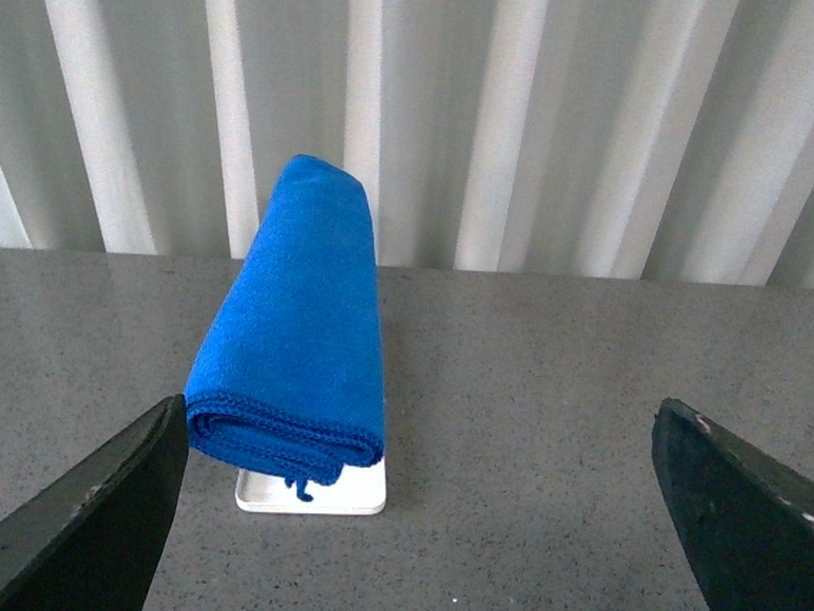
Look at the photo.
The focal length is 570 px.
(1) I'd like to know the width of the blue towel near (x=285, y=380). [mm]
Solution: ~105 mm
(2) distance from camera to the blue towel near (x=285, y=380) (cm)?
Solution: ~29.9 cm
